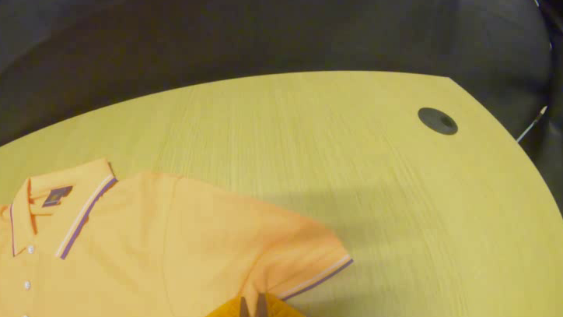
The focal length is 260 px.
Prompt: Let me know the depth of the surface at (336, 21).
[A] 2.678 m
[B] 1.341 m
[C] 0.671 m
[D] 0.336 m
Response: D

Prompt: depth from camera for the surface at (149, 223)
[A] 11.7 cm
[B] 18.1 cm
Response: B

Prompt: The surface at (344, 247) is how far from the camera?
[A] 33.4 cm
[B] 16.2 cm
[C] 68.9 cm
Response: B

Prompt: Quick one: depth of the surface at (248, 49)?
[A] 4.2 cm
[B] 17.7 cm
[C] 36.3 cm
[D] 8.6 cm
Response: C

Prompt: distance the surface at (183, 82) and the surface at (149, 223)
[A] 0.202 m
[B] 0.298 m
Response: B

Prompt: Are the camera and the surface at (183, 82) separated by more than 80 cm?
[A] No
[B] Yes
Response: A

